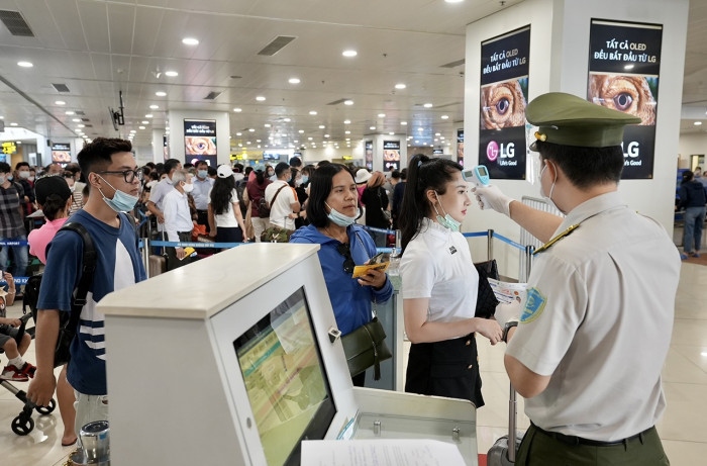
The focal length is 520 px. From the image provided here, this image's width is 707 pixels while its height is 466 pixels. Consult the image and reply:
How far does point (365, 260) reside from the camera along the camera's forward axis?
91.5 inches

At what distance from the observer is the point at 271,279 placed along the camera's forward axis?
3.36 feet

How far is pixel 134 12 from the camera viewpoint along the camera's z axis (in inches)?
263

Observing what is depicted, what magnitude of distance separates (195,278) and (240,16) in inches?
263

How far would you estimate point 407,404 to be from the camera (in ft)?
4.53

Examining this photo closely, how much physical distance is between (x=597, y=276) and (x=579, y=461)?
0.47 meters

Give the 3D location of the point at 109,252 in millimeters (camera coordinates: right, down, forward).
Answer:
(-989, 78, 2096)

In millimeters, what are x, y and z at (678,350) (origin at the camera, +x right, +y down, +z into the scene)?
(3037, 1096, 4836)

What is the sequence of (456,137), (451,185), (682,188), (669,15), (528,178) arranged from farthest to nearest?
1. (456,137)
2. (682,188)
3. (669,15)
4. (451,185)
5. (528,178)

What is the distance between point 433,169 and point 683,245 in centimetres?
1114

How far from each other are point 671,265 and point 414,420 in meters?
0.74

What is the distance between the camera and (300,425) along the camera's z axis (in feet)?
3.45

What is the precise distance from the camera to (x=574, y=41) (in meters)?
5.61

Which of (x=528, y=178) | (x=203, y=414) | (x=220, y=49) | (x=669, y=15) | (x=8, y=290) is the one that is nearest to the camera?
(x=203, y=414)

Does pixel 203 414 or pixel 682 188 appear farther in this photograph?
pixel 682 188

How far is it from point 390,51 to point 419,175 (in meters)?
7.25

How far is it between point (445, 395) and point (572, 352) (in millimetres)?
900

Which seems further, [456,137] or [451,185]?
[456,137]

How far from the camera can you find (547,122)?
49.4 inches

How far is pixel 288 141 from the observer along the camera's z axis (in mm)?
33000

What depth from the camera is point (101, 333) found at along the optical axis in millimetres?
2010

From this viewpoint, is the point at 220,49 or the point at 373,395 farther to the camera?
the point at 220,49

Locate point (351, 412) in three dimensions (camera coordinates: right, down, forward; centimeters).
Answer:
(0, 46, 132)
